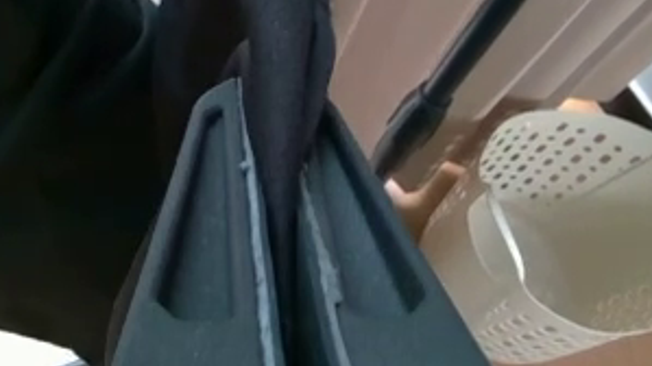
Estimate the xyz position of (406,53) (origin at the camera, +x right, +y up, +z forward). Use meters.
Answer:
(0.101, 0.170, 0.940)

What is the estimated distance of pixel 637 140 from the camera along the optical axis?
1252 millimetres

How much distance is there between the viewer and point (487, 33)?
0.427m

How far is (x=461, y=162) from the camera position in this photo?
1339 millimetres

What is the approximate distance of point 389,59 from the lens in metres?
0.933

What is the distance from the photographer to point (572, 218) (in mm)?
1425

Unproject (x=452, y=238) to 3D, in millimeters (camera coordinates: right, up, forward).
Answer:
(197, -87, 1198)

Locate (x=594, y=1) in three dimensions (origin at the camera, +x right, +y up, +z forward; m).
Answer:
(0.357, 0.249, 1.010)

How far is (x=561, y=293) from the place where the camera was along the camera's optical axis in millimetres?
1498

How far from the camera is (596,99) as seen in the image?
160.4 centimetres

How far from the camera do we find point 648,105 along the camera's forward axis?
166.0 cm

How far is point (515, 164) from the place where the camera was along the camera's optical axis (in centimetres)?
132.0
